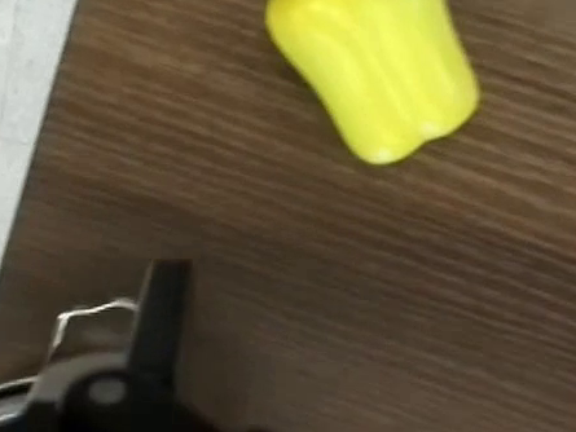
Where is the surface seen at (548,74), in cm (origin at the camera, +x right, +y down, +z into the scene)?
(7.6, -4.1, 27.5)

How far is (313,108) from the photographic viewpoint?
0.279m

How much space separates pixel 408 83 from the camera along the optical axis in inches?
9.17

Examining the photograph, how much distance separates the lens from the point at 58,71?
0.279 metres

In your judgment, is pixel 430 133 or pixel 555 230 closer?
pixel 430 133

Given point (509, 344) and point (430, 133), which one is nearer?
point (430, 133)

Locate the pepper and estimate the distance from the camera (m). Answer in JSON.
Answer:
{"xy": [373, 38], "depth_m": 0.227}

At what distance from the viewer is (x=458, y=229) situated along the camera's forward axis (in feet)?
0.944

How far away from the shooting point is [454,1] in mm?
268

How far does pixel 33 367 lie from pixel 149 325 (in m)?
0.181

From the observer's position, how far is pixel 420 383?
0.301 m

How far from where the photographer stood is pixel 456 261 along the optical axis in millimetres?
290

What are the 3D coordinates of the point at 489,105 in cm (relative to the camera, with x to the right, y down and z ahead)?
(5.9, -3.3, 27.8)

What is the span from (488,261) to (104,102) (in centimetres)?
12.5

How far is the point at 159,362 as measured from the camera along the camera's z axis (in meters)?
0.126

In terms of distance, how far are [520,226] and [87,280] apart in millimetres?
133

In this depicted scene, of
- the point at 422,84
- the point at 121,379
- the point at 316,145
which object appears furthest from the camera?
the point at 316,145

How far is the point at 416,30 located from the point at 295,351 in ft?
0.380
